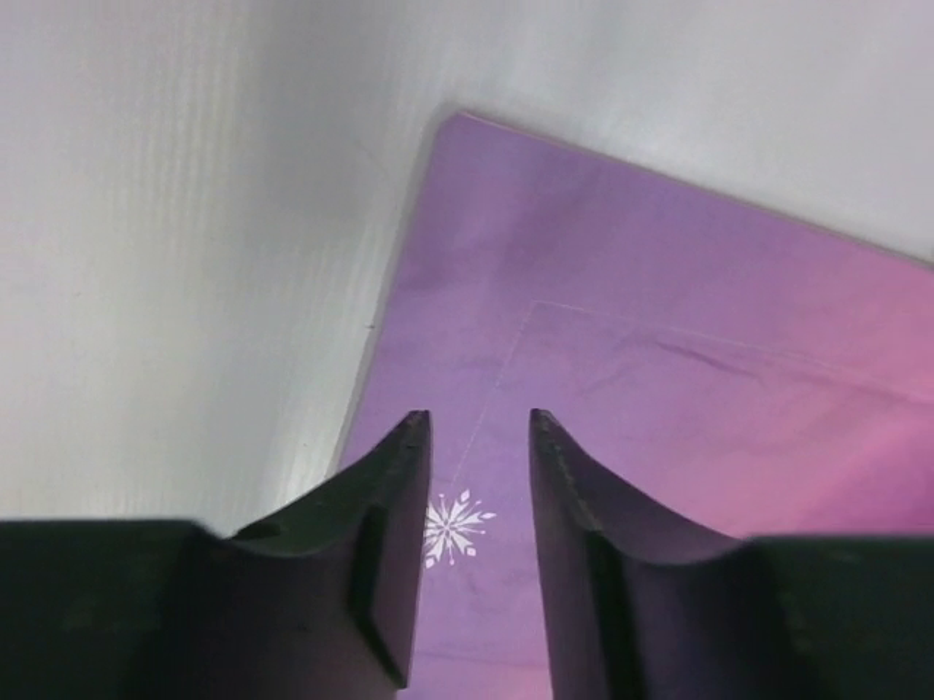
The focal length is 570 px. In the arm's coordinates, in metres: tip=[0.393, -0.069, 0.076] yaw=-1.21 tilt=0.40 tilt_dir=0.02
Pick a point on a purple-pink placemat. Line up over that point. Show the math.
Purple-pink placemat: at (734, 353)
Spot straight below the gripper: (456, 328)
Error right in the image ≈ 0.106 m
Error up in the image ≈ -0.016 m
Image right, in the arm's axes = (cos(yaw), sin(yaw)) = (cos(-1.21), sin(-1.21)) = (0.353, -0.936)
Image up, in the arm's axes = (-sin(yaw), cos(yaw)) = (0.936, 0.353)
Move = error right × image right + error up × image up = 0.106 × (0.353, -0.936) + (-0.016) × (0.936, 0.353) = (0.022, -0.105) m
Goal = tip + move = (0.393, -0.069) + (0.022, -0.105) = (0.415, -0.174) m
Distance to move = √(0.022² + (-0.105)²) = 0.107 m
Lined up already (within 0.02 m)? 0.107 ≥ 0.02, so no
